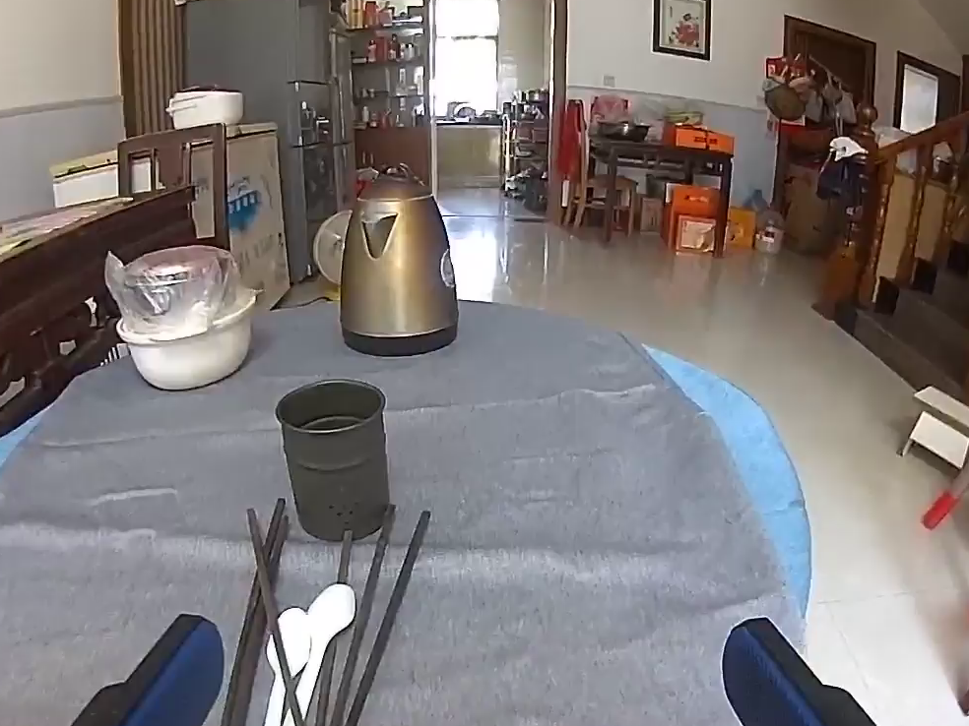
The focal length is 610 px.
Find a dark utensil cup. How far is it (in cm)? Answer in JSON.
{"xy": [336, 444], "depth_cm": 40.7}
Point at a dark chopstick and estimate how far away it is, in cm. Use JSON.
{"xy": [396, 599], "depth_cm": 39.7}
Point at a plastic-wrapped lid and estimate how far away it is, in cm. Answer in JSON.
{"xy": [171, 292], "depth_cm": 61.0}
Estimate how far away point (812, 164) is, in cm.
393.9
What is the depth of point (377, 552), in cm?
43.7
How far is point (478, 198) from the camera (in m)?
4.832
